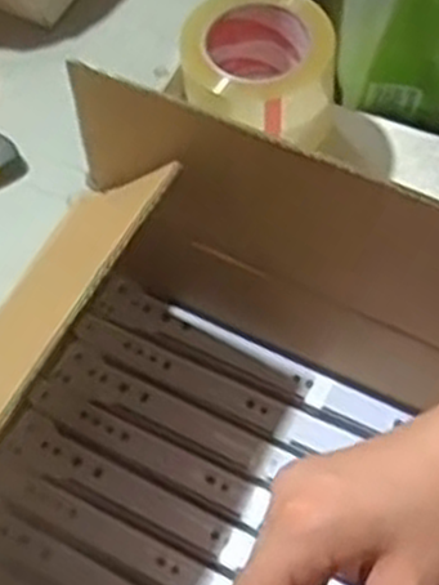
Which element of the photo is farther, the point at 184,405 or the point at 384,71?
the point at 384,71

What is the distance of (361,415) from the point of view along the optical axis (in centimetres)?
66.7

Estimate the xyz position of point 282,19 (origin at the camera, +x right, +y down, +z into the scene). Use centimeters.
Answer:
(4.8, -20.8, 74.5)

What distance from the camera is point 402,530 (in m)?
0.363

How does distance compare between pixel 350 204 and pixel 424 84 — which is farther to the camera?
pixel 424 84

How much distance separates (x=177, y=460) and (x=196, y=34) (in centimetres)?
30.3

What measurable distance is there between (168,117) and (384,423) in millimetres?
259

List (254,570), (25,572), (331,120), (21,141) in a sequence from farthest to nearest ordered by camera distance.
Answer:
(331,120), (21,141), (25,572), (254,570)

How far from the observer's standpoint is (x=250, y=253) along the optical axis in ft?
1.991

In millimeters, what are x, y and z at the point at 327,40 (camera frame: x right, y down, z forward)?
(82, -190, 738)

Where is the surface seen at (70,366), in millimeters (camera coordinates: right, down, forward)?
(-102, 50, 694)

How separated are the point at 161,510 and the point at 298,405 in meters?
0.111

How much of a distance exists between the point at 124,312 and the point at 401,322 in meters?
0.220

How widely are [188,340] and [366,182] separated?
0.239 meters

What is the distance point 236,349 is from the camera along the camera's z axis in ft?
2.272

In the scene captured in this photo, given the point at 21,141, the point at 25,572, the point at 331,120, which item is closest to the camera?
the point at 25,572

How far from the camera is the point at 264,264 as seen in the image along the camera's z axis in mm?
608

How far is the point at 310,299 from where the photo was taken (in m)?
0.612

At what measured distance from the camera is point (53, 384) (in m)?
0.686

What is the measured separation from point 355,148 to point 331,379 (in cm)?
22.0

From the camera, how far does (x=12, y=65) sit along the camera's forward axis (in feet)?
2.491

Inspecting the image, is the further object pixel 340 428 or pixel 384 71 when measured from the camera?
pixel 384 71

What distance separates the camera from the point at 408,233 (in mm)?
510
